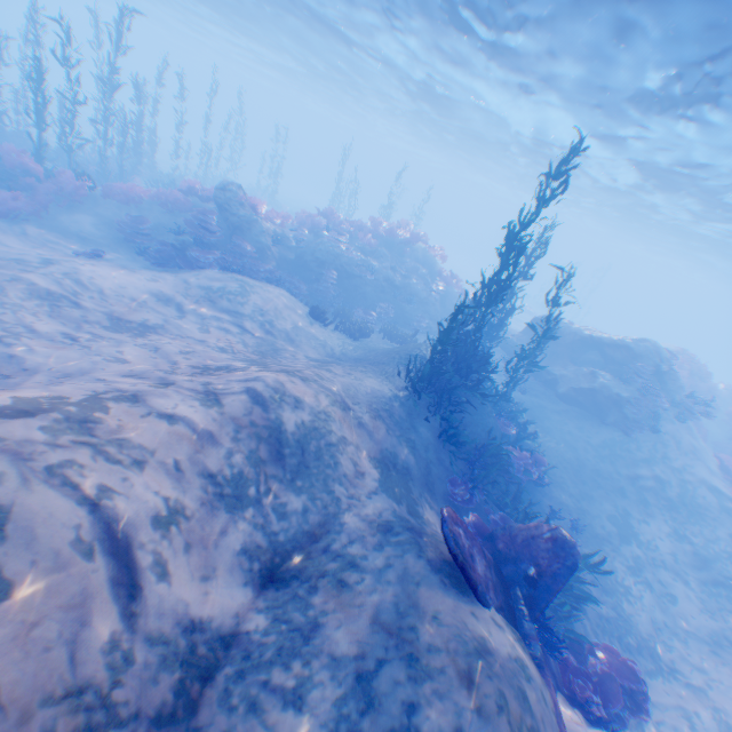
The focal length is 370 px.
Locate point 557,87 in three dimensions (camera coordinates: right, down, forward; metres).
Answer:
(8.63, -12.54, 16.48)

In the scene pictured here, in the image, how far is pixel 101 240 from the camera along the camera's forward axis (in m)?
14.6

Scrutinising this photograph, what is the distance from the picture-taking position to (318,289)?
18.5 meters

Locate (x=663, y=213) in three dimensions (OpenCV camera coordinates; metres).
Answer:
(24.32, -12.46, 29.88)

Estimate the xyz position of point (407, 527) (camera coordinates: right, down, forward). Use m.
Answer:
(0.68, 2.65, 6.00)

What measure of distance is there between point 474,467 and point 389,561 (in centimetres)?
555

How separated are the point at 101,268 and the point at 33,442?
9.82m

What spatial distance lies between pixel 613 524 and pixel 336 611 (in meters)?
12.6

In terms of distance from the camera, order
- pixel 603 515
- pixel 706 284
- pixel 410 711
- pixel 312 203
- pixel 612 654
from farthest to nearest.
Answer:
pixel 706 284 > pixel 312 203 > pixel 603 515 > pixel 612 654 > pixel 410 711

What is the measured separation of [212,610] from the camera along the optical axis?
165 inches

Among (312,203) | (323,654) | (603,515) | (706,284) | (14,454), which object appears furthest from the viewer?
(706,284)

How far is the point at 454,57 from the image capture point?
18.2 m

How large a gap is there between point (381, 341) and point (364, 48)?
769 inches

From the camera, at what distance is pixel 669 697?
30.4 feet

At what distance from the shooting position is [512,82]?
713 inches

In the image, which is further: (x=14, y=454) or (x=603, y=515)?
(x=603, y=515)

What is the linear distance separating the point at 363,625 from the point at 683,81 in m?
18.1

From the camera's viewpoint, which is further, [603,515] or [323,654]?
[603,515]

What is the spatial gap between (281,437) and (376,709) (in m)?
3.54

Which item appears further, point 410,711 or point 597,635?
point 597,635

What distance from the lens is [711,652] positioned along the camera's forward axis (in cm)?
1054

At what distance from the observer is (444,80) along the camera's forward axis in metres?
22.2

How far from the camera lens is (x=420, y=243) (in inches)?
944
